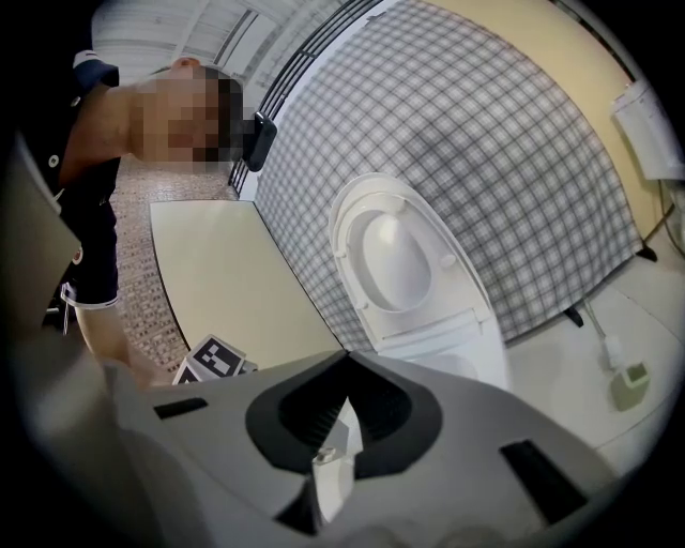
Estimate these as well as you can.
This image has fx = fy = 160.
1. Of the spot at [386, 309] and the spot at [209, 213], is the latter farther from the camera? Reply YES or NO.
YES.
2. When you look at this photo, can you tell me which of the two, the spot at [380, 344] or the spot at [489, 331], is positioned farther away from the camera that took it?
The spot at [380, 344].
3. Need to know the nearer one: the spot at [375, 163] or the spot at [369, 177].
The spot at [369, 177].
4. Depth to the spot at [384, 131], please. Write numbers in words.
Fifty-three centimetres.
